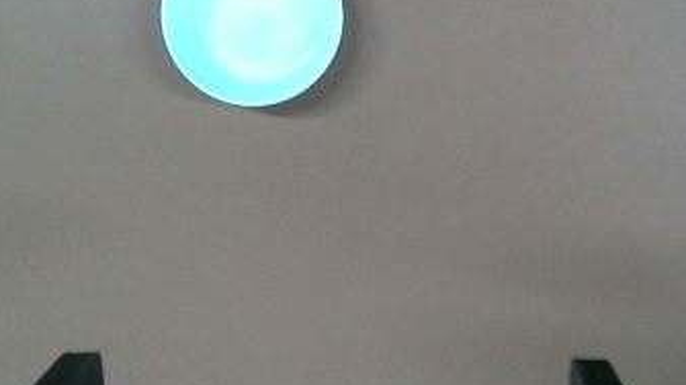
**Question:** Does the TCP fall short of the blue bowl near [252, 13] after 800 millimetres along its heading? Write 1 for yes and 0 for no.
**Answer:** 0

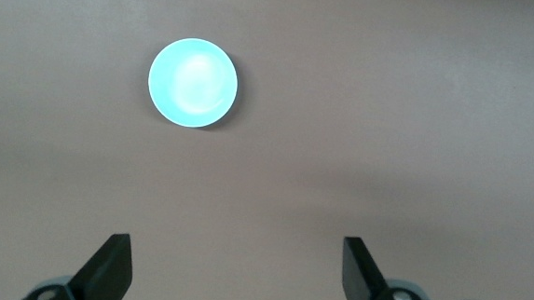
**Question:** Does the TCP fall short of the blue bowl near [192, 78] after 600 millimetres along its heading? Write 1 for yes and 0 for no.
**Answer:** 0

